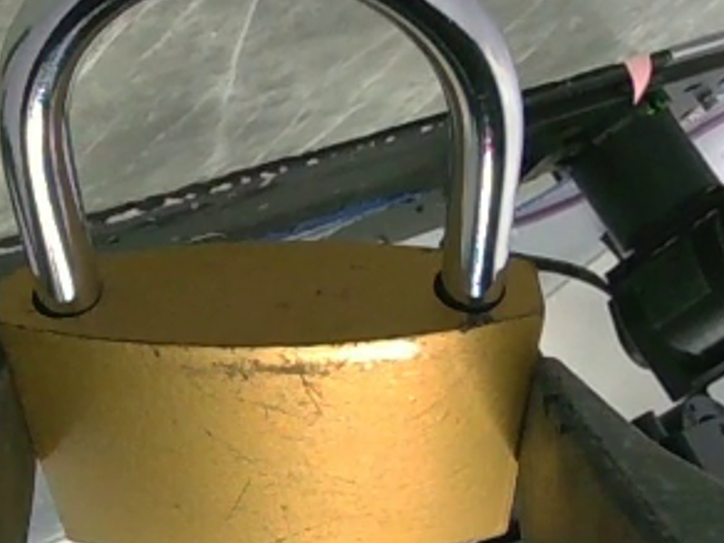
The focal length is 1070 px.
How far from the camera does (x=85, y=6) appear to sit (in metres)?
0.10

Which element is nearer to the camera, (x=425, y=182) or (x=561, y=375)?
(x=561, y=375)

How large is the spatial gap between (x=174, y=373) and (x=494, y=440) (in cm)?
4.0

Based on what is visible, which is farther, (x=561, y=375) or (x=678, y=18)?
(x=678, y=18)

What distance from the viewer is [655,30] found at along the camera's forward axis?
50.6cm

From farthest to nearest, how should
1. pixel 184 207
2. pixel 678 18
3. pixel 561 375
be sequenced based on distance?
pixel 678 18, pixel 184 207, pixel 561 375

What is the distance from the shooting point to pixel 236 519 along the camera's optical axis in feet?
0.40

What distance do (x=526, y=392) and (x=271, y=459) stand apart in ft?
0.11

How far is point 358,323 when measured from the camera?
11.9 cm

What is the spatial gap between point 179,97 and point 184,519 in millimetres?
215

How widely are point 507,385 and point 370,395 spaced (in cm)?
1.9

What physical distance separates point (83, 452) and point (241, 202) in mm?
297

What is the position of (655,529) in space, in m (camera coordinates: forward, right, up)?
(0.089, 0.024, -0.021)

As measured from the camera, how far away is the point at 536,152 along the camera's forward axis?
0.54m

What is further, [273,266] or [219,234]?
[219,234]

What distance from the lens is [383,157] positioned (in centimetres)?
45.9

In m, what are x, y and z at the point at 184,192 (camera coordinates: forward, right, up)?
(0.385, -0.064, 0.029)

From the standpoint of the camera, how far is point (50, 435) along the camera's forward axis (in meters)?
0.13

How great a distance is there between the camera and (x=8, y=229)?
0.34 m

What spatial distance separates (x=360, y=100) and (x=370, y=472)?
28.6cm

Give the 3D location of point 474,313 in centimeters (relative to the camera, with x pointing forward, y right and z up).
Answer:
(12.4, 1.3, -0.5)

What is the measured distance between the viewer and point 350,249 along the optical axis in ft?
0.46

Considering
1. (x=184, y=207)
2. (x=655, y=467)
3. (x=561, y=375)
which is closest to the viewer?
(x=655, y=467)
